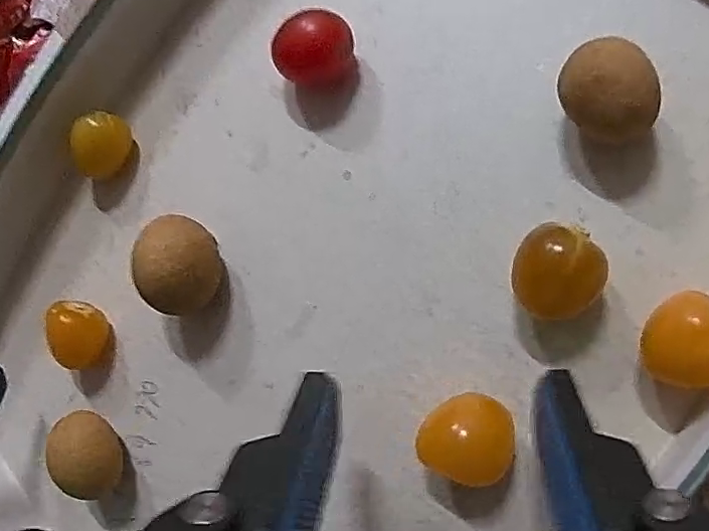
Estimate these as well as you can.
Q1. Determine the physical width of the small yellow tomato near 468,435. No need to be exact.
A1. 22 millimetres

Q2. Give the depth of the small yellow tomato near 468,435 relative to the camera.
A) 129 millimetres B) 82 millimetres
A2. A) 129 millimetres

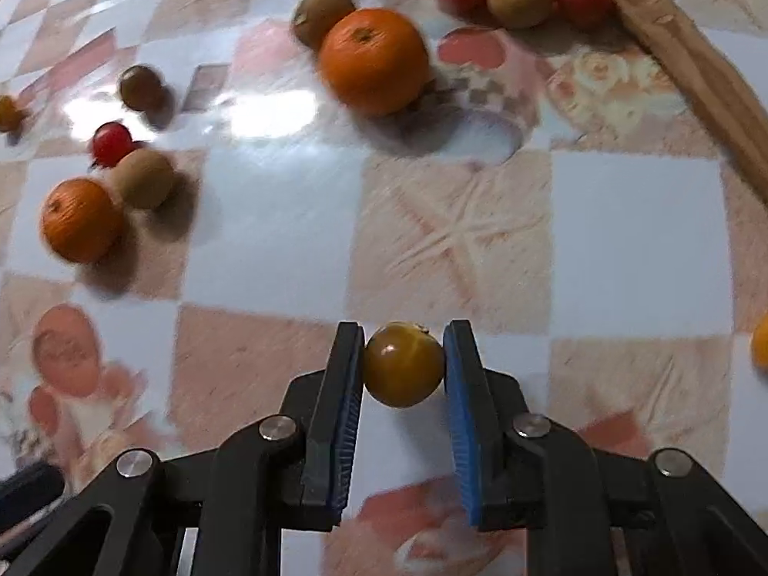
Q3. Determine the physical width of the little orange fruit near 371,59.
A) 67 millimetres B) 35 millimetres
A3. B) 35 millimetres

Q4. Give the depth of the little orange fruit near 371,59 relative to the camera.
A) 146 millimetres B) 103 millimetres
A4. A) 146 millimetres

